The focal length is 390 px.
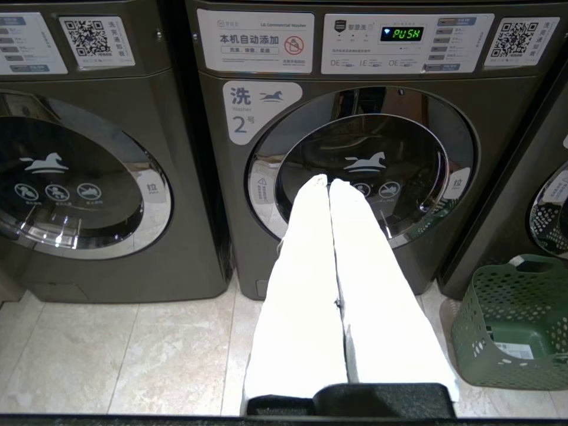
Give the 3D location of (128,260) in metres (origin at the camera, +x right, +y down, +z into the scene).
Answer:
(-0.463, 0.140, 1.175)

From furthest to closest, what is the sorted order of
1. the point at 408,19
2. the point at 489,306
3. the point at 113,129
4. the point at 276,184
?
the point at 489,306, the point at 276,184, the point at 113,129, the point at 408,19

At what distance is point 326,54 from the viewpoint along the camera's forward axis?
68.4 cm

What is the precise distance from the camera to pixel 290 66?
0.705 meters

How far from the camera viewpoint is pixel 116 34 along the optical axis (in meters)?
0.670

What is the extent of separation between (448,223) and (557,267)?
35.2cm

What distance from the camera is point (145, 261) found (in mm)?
1187

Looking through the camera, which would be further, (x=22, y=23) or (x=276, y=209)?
(x=276, y=209)

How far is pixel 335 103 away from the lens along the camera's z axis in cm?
76.9

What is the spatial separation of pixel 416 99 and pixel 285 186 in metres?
0.359

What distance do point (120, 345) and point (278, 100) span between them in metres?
1.000

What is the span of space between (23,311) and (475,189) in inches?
59.64

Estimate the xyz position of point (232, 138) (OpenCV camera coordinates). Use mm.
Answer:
(-110, -158, 838)

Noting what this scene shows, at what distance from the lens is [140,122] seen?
813 millimetres

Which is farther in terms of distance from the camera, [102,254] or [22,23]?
[102,254]

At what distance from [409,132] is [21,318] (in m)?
1.403

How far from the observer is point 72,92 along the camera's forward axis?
74.6cm

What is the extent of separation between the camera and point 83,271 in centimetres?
121.7

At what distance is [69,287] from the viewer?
1.300 m

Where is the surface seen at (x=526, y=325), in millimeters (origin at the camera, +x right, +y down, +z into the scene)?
(820, 378, 1290)

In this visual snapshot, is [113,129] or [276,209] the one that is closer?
[113,129]

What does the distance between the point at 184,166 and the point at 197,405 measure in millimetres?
728

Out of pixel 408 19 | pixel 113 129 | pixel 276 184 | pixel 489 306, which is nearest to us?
pixel 408 19
